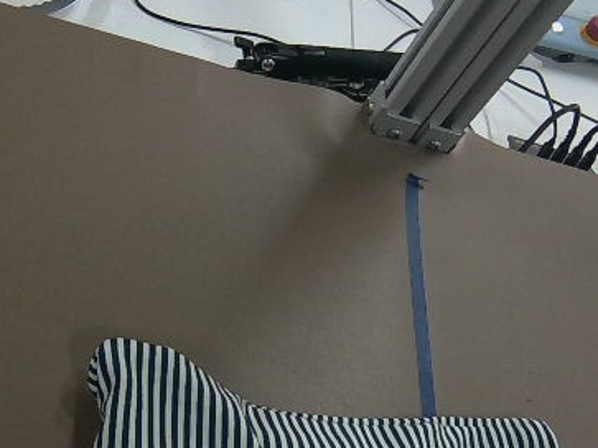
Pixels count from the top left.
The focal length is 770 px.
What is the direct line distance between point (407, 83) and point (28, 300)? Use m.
0.283
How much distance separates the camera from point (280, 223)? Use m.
0.488
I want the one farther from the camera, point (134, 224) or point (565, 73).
point (565, 73)
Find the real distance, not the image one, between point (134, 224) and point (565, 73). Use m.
0.637
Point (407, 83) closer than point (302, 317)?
no
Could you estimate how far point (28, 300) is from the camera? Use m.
0.397
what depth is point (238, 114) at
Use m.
0.525
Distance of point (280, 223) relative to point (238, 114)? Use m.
0.088
